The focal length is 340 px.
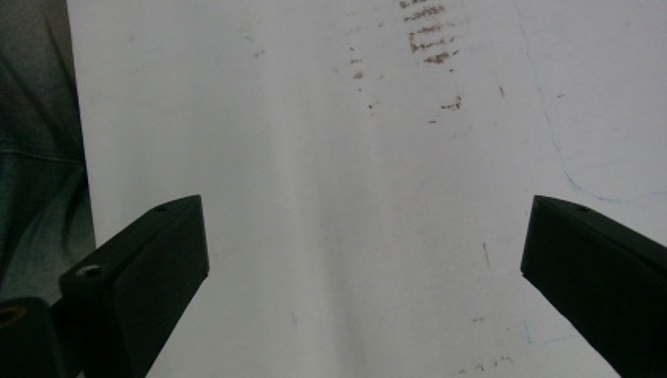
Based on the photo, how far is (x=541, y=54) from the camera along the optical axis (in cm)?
22.7

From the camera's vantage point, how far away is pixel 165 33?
0.748 feet

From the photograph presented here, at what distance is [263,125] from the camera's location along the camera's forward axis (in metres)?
0.220

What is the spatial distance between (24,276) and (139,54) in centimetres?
23.7

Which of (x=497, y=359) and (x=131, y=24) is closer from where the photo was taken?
(x=497, y=359)

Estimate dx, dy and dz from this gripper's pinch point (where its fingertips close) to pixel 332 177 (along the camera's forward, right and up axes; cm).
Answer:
(10.4, -0.9, 1.4)

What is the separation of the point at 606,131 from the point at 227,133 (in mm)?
246

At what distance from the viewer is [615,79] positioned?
8.88 inches

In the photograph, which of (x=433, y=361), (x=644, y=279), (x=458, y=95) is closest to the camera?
(x=644, y=279)

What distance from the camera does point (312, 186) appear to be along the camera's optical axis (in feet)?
0.707

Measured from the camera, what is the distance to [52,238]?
1.062ft

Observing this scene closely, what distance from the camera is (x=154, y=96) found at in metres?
0.222

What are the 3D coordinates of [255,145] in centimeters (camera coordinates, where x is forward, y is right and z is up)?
(21.9, -4.9, 2.7)

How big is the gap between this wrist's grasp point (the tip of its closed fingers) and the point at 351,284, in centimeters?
10.9

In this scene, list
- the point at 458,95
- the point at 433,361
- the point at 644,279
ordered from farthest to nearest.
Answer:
the point at 458,95 → the point at 433,361 → the point at 644,279

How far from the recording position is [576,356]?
0.204 metres

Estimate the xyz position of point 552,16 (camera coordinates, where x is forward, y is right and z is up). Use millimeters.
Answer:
(231, 150, 117)

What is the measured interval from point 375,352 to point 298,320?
1.95 inches

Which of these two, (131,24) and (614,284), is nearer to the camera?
(614,284)

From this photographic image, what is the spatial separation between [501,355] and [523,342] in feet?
0.051

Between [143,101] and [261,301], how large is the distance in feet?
0.491

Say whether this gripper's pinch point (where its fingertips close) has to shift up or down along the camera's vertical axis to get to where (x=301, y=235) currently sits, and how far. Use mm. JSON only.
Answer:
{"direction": "down", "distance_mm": 22}

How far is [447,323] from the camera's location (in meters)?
0.206

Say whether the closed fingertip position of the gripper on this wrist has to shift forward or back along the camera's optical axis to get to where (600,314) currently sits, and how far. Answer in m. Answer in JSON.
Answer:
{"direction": "back", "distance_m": 0.040}

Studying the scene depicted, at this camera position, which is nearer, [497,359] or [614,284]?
[614,284]

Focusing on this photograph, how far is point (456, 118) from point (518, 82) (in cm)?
4.9

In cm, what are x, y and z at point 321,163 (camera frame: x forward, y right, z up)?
(21.7, -0.7, 1.6)
